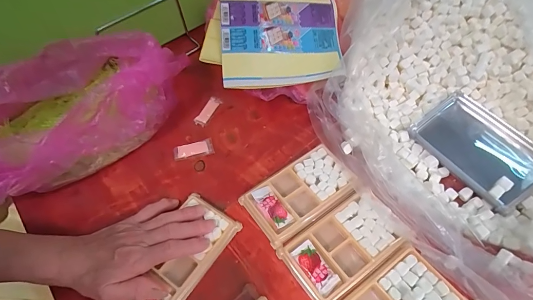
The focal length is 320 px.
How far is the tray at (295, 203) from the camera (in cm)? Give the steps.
Edge pixels: (258, 226), (340, 166)
Actual size ≈ 12.7 cm
Size in pixels = √((340 - 258)² + (226 - 166)²) = 102 px
Distance = focal length · actual size / size in pixels = 320 · 12.7 / 102 = 39.8 cm
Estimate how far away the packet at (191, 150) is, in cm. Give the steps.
Edge pixels: (174, 155), (212, 145)
Actual size ≈ 5.6 cm
Size in pixels = √((212 - 174)² + (155 - 145)²) = 39 px
Distance = focal length · actual size / size in pixels = 320 · 5.6 / 39 = 45.9 cm
